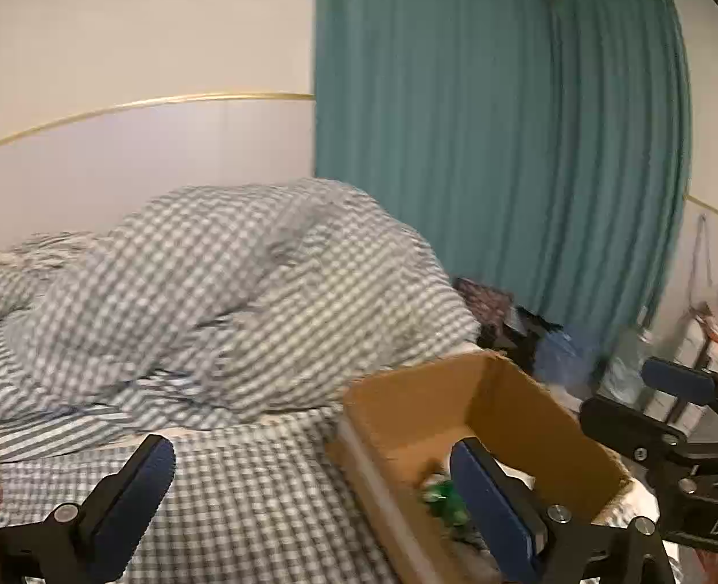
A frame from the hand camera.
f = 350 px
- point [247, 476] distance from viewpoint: 40.6cm
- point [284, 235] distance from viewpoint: 52.6cm
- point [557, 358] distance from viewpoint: 156.5cm
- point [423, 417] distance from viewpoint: 45.3cm
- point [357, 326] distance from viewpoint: 52.4cm
